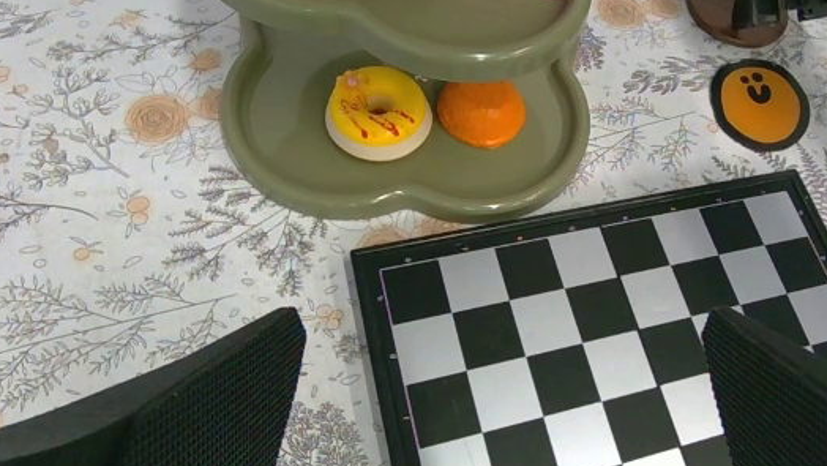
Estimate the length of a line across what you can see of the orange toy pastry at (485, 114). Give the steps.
Actual span ≈ 6.0 cm
Endpoints: (439, 117), (526, 113)
Span in pixels = sqrt((526 - 439)^2 + (117 - 113)^2) = 87 px
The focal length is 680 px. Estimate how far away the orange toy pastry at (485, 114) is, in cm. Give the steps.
Depth = focal length * actual span / span in pixels = 680 * 6.0 / 87 = 46.9 cm
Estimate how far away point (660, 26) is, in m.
0.556
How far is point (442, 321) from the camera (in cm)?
39.4
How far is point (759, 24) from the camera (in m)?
0.486
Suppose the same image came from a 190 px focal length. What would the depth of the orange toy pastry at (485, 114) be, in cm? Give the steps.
Depth = focal length * actual span / span in pixels = 190 * 6.0 / 87 = 13.1 cm
